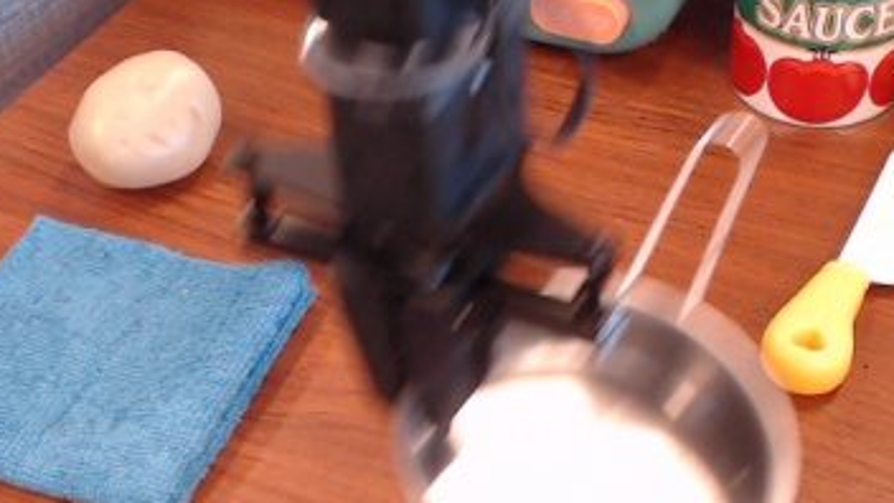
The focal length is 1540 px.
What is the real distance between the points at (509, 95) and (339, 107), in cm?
4.2
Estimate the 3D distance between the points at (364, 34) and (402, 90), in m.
0.015
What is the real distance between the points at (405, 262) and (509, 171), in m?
0.034
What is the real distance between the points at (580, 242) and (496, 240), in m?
0.019
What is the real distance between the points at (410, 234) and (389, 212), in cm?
0.7
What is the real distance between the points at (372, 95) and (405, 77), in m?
0.008
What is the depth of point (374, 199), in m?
0.355
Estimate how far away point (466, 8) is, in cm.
32.9
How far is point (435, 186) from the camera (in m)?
0.343
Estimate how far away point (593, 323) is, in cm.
35.5
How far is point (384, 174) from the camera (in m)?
0.347
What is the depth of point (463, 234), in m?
0.351
